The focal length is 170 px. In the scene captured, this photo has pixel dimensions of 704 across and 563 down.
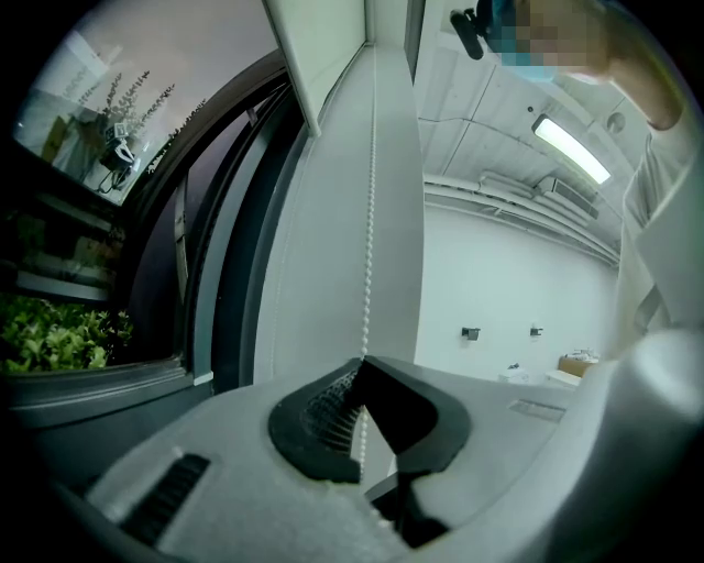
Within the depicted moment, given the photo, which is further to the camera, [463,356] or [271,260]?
[463,356]

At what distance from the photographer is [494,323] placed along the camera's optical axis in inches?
59.74

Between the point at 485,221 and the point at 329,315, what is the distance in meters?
2.347

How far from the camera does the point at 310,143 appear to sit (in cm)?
26.9

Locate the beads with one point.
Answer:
(364,339)

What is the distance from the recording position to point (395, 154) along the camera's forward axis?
9.87 inches

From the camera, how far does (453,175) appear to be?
154.5cm

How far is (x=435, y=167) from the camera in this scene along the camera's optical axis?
5.020 feet

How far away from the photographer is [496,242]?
164.3 cm

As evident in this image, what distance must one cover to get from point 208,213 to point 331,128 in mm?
295

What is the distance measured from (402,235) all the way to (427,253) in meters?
1.638

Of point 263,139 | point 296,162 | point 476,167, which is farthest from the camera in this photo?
point 476,167

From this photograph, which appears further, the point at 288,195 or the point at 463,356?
the point at 463,356

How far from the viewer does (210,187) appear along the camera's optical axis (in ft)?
0.573

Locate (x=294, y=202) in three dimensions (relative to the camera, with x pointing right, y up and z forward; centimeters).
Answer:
(-9.9, 12.8, 25.0)

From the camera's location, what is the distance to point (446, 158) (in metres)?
1.377

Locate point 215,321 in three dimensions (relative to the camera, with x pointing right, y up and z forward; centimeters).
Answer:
(-19.7, -5.8, 19.0)

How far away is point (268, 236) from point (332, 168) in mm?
160
